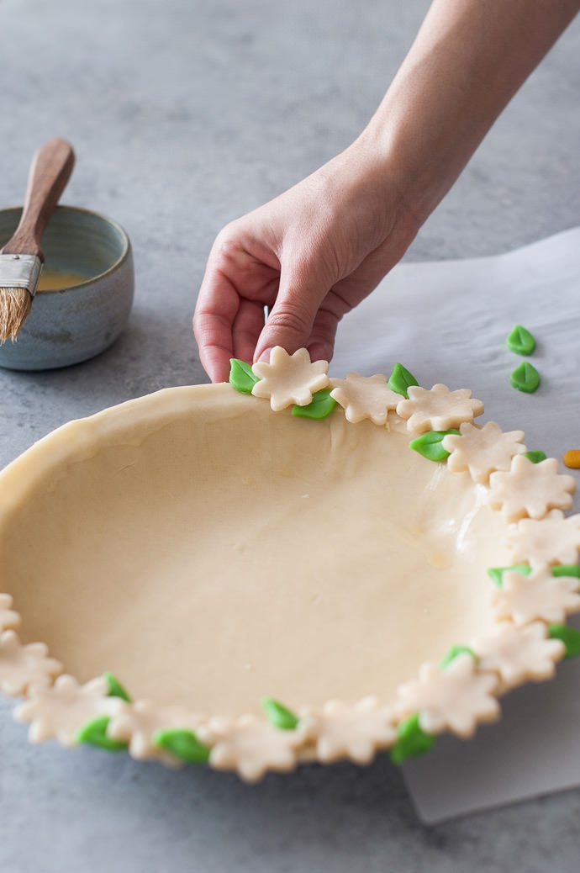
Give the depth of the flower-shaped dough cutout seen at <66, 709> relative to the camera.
21.4 inches.
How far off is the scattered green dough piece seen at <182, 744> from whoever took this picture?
20.8 inches.
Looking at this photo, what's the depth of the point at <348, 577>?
24.8 inches.
